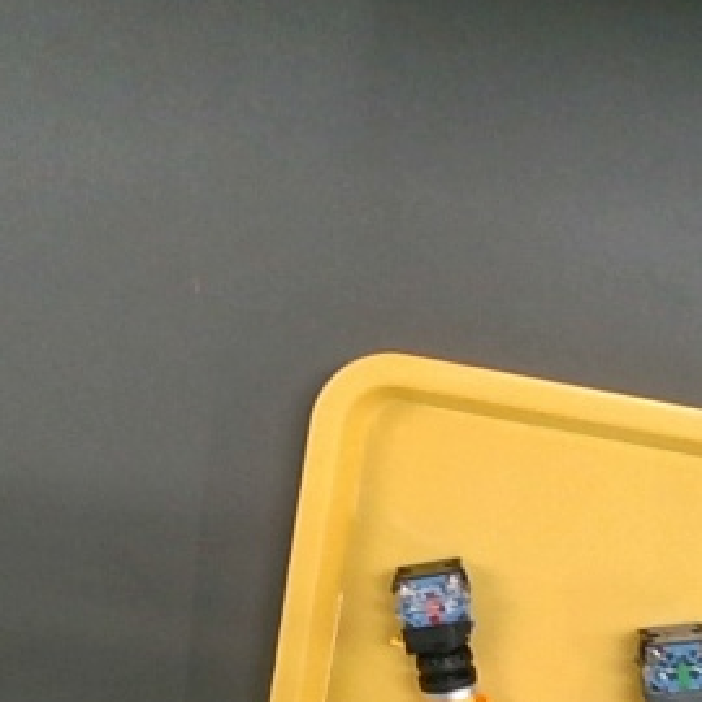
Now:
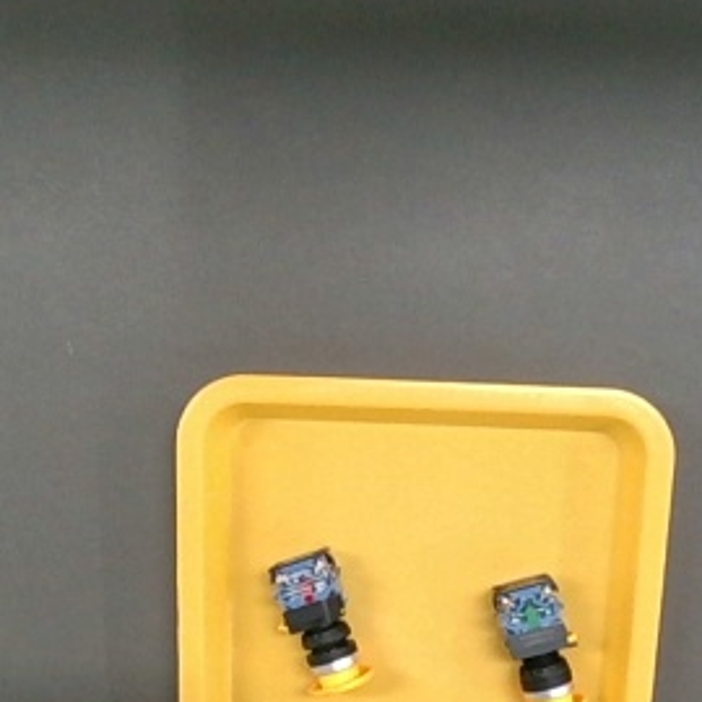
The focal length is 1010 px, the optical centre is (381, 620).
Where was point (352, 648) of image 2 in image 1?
[471, 678]
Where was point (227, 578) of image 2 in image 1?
[343, 573]
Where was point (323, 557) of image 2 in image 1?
[457, 572]
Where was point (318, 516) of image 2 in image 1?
[457, 520]
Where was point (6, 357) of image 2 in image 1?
[122, 286]
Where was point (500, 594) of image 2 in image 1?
[650, 643]
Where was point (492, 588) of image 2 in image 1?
[639, 631]
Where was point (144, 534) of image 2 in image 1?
[253, 511]
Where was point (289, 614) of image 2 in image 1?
[409, 633]
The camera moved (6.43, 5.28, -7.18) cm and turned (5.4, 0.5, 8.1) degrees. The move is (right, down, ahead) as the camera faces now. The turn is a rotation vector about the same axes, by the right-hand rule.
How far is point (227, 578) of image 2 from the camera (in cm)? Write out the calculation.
In image 1: (343, 573)
Lens distortion: small
Without the rotation = (343, 573) rotated by (-5.4, -0.5, -8.1) degrees = (335, 674)
Parallax in x = 335 - 227 = 108 px
Pixels from centre = 335 - 381 = -46 px
Depth = (focal length * move right - pixels from centre * move ahead) / parallax = (1010 * 6.43 - (-46) * (-7.18)) / 108 = (6494.3 - 330.28) / 108 = 6164.02 / 108 = 57.1 cm
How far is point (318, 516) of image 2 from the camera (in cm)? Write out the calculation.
In image 1: (457, 520)
Lens distortion: small
Without the rotation = (457, 520) rotated by (-5.4, -0.5, -8.1) degrees = (440, 606)
Parallax in x = 440 - 318 = 122 px
Pixels from centre = 440 - 381 = 59 px
Depth = (focal length * move right - pixels from centre * move ahead) / parallax = (1010 * 6.43 - 59 * (-7.18)) / 122 = (6494.3 - (-423.62)) / 122 = 6917.92 / 122 = 56.7 cm
